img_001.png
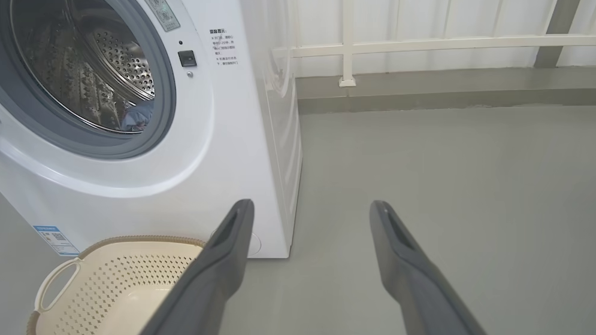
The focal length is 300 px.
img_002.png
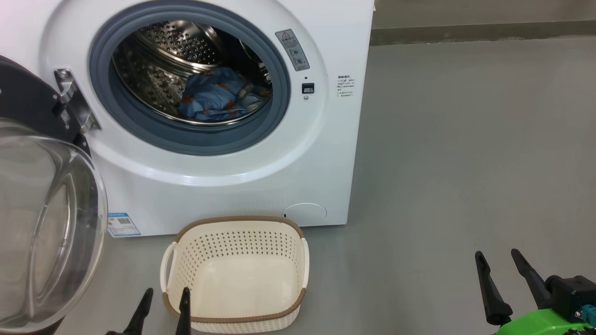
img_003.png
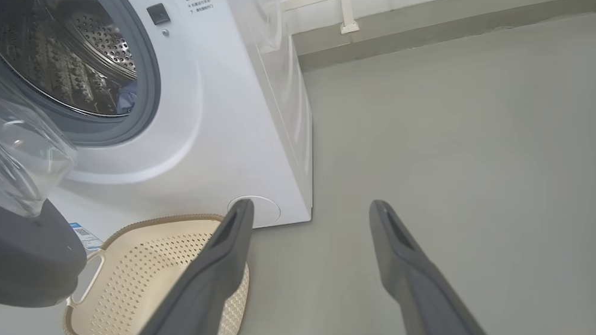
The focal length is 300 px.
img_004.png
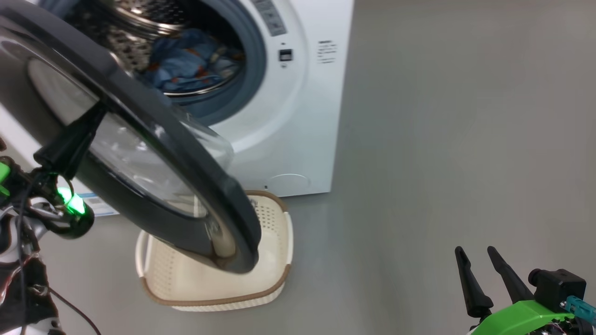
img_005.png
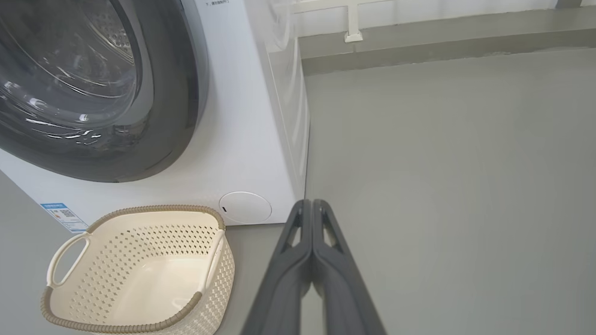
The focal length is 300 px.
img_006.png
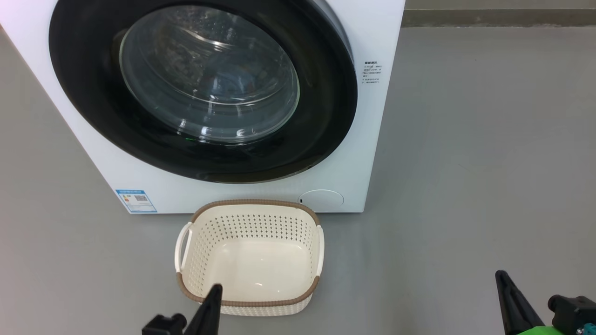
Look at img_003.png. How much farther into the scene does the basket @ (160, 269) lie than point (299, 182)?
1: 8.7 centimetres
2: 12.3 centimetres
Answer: 1
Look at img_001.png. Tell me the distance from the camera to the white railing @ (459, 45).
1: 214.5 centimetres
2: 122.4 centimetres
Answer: 2
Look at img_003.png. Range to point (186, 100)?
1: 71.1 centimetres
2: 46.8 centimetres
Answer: 2
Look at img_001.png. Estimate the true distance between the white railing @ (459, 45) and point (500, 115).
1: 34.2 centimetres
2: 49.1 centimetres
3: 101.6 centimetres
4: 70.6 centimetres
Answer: 1
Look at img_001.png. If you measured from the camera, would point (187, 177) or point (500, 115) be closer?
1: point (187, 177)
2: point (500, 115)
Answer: 1
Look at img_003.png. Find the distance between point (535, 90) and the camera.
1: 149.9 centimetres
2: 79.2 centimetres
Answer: 2
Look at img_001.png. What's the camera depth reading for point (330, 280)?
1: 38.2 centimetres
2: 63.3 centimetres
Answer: 2
